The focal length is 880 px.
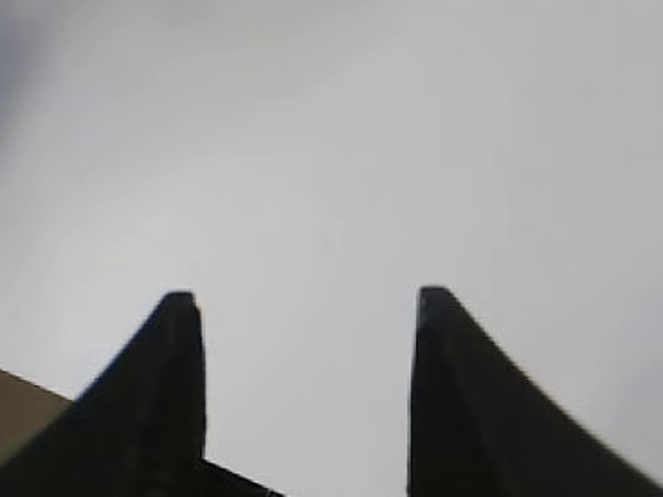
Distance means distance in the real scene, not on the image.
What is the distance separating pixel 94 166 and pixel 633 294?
28.7 cm

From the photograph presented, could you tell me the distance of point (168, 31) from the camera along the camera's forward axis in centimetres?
47.8

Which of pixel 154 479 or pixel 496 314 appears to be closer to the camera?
pixel 154 479

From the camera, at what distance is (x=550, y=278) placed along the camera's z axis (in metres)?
0.409

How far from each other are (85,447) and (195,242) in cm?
38.7

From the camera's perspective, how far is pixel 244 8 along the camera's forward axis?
465 mm

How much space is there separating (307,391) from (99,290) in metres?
0.129

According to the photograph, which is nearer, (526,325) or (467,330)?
(467,330)

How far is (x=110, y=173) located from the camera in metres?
0.484

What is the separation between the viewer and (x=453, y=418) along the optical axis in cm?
9.3

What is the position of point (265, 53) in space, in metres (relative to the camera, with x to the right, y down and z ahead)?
(-0.035, -0.103, 0.459)

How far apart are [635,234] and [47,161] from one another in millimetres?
314

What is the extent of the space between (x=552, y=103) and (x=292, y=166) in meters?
0.131

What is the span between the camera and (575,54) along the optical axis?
411 millimetres

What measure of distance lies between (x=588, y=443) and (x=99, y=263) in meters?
0.424

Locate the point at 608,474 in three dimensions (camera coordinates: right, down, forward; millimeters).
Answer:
(24, 19, 79)

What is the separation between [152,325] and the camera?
4.19 inches

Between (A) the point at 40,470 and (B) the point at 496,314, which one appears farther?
(B) the point at 496,314

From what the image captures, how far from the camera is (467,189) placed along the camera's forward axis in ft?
1.388

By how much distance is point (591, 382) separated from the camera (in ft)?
1.318

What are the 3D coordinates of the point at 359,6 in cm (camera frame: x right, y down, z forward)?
(1.4, -12.4, 44.5)
